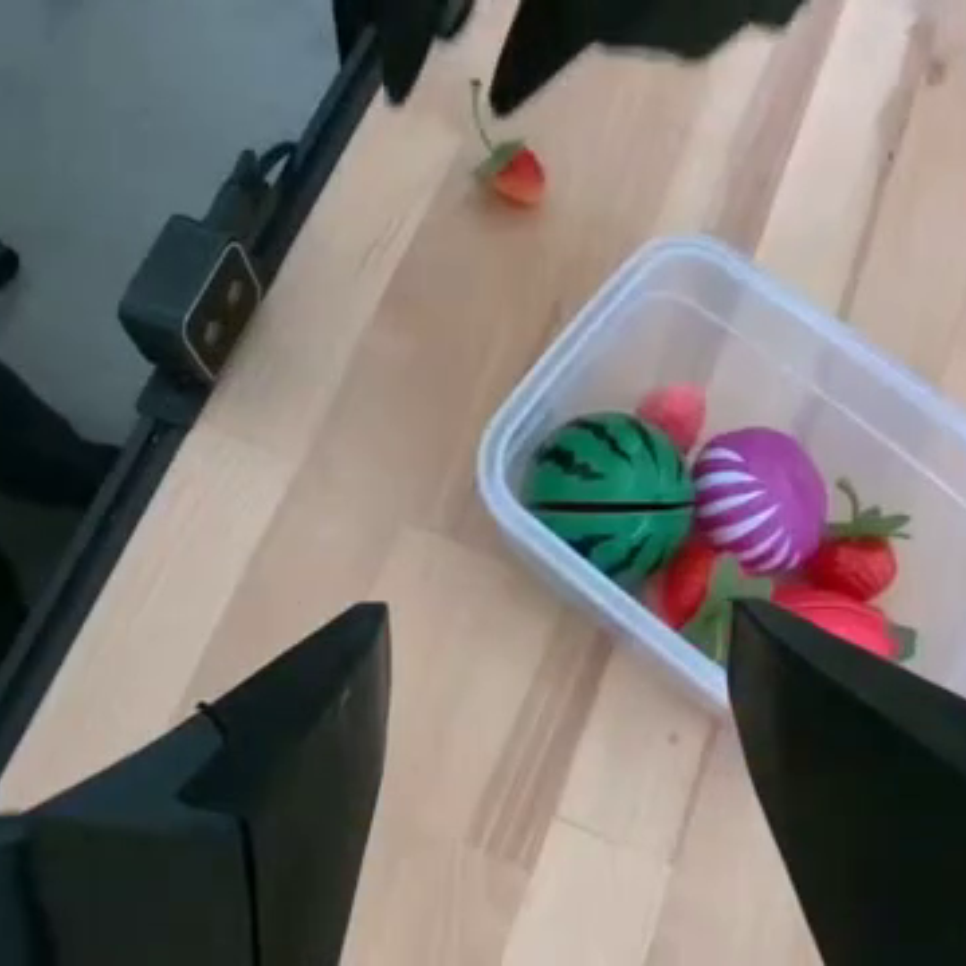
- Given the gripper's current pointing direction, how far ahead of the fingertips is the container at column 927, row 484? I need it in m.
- approx. 0.180 m
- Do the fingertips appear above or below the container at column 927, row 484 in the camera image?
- below
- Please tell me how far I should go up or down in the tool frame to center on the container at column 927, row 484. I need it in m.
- down by 0.047 m
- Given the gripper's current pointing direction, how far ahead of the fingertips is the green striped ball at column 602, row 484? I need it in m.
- approx. 0.166 m
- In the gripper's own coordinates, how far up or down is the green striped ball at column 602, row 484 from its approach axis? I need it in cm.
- down by 4.2 cm
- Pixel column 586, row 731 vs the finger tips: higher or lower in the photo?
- lower
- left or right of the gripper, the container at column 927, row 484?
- right
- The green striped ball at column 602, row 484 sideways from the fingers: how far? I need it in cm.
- right by 3.1 cm
